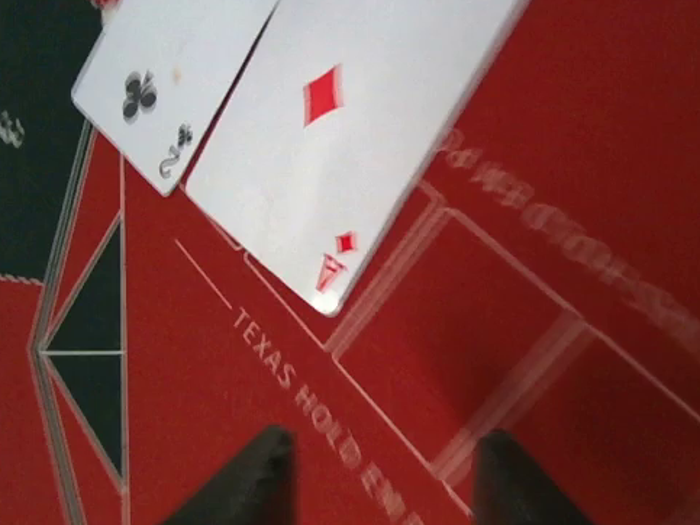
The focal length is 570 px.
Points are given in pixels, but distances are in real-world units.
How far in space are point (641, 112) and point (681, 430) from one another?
5.8cm

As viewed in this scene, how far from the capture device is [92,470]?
0.584 ft

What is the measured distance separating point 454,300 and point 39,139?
16.5 centimetres

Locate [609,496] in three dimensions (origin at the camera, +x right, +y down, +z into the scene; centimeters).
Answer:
(4.7, 4.3, 10.1)

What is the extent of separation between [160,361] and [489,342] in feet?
0.319

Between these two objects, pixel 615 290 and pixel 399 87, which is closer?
pixel 615 290

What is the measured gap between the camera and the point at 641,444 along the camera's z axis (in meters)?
0.099

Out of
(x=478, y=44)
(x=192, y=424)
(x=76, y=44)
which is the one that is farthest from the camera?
(x=76, y=44)

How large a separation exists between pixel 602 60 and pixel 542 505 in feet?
0.273

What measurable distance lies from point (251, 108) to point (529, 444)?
107 mm

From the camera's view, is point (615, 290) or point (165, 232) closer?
point (615, 290)

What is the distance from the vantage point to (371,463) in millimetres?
127

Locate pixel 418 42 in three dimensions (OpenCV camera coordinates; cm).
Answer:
(1.5, -5.0, 12.7)

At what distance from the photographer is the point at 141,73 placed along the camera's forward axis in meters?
0.177

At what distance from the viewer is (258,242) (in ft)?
0.485

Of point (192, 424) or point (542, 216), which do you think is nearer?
point (542, 216)

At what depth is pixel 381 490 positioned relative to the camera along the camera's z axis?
0.412 feet

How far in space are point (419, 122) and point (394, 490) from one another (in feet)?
0.267

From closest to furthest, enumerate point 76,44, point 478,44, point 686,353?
1. point 686,353
2. point 478,44
3. point 76,44

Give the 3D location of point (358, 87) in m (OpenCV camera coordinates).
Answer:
(0.002, -0.041, 0.134)

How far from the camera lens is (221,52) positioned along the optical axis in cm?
15.9

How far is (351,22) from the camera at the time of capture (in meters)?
0.137

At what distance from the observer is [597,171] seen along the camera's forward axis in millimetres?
105
